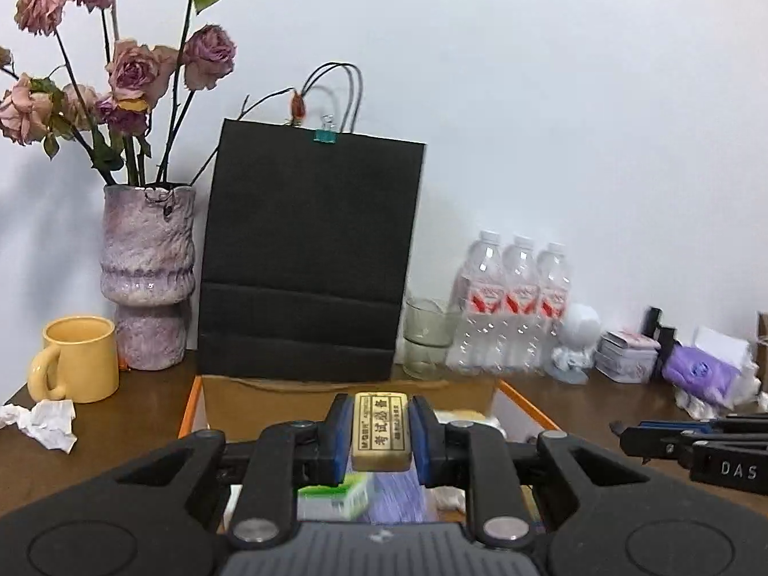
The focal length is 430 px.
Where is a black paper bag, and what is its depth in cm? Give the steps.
Position in the image: (309, 225)
Edges: (205, 244), (406, 269)
Size in the image = sqrt((406 - 205)^2 + (269 - 244)^2) = 203 px
Actual size ≈ 25.1 cm
Depth = focal length * actual size / size in the image = 430 * 25.1 / 203 = 53.2 cm
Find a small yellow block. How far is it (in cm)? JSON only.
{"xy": [379, 447], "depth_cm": 12.7}
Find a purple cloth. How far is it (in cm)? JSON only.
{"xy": [691, 370], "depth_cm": 59.3}
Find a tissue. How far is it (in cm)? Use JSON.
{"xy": [48, 421], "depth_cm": 32.4}
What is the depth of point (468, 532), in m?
0.061
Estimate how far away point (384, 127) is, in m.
0.596
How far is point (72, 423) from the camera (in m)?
0.357
